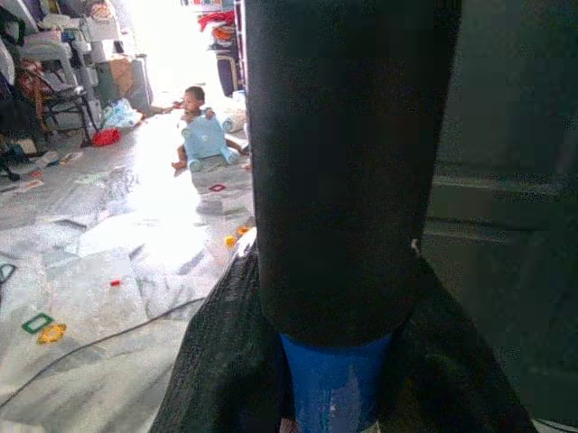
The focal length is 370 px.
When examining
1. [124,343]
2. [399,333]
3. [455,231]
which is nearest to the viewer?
[399,333]

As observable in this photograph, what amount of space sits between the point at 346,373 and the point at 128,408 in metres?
1.127

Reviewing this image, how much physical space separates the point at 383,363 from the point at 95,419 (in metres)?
1.152

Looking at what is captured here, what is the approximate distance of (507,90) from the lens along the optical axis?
0.591 m

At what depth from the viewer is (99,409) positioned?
3.192 feet

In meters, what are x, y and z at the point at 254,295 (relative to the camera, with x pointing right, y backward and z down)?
(-0.007, -0.067, 0.016)

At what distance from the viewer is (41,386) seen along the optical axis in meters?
1.043

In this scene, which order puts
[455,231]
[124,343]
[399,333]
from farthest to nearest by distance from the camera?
[124,343], [455,231], [399,333]

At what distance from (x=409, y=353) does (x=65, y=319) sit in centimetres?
148.6

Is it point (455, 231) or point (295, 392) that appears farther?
point (455, 231)

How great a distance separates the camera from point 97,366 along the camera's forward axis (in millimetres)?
1089

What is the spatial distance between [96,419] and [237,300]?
1141 mm

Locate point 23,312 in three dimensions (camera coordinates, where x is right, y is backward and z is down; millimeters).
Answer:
(-949, -1301, 363)

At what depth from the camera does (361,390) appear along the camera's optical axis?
0.064m

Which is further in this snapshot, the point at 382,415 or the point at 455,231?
the point at 455,231

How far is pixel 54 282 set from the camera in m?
1.439

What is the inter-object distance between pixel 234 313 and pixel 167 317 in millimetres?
1302

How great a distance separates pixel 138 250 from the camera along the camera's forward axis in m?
1.606

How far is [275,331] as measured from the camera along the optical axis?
0.064 metres

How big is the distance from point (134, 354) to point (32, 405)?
267mm

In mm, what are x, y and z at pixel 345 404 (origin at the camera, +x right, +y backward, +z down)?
(10, -64, 34)

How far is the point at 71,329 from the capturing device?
1.220 m
